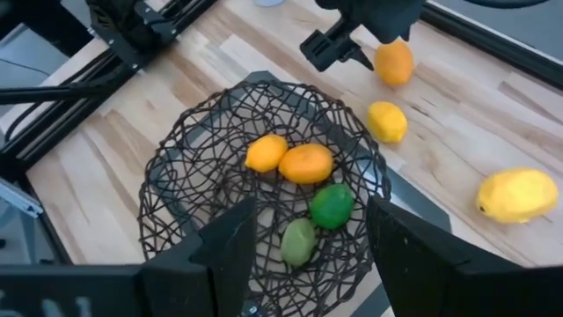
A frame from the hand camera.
**Is the small yellow lemon @ (268, 148)'s width under 3 centimetres?**
nope

**What's the grasp width for the green fruit @ (332, 201)? Round it. Spell it out.**
five centimetres

**Could you work out the distance between the green fruit @ (332, 201) and the yellow fruit @ (516, 196)? Round it. Spell it out.**
twenty-one centimetres

**Give me the depth of the yellow fruit @ (516, 196). Round it. Spell it out.**
thirty-three centimetres

